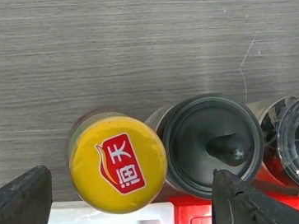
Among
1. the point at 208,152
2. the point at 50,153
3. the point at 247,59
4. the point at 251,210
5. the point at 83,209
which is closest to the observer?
the point at 251,210

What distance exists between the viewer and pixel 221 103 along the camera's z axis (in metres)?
0.206

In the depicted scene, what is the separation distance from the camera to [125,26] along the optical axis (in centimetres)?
31.2

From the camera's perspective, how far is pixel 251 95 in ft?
1.068

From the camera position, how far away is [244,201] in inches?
4.09

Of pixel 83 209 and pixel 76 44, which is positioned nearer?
pixel 83 209

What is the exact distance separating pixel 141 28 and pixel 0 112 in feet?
0.459

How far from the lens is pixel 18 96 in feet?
0.965

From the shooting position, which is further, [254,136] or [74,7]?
[74,7]

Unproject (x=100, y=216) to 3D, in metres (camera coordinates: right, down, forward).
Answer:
(-0.031, 0.067, 0.222)

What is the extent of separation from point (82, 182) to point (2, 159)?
0.201 metres

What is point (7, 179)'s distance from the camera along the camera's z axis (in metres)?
0.289

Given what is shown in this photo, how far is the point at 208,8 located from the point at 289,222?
26.8 cm

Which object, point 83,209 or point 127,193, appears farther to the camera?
point 83,209

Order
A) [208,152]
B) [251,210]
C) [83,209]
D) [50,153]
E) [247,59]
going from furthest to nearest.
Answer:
[247,59], [50,153], [83,209], [208,152], [251,210]

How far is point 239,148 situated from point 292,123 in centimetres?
6.4

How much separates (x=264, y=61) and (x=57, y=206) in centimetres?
22.1

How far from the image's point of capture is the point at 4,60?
29.4 cm

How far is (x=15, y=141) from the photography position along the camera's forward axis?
29.1 cm

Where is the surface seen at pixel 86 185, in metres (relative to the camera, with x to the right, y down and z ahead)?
(-0.021, 0.024, 0.115)

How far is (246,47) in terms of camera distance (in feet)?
1.075

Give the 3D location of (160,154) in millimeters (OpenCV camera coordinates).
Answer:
(4, 14, 120)

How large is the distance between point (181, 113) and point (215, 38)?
143 mm
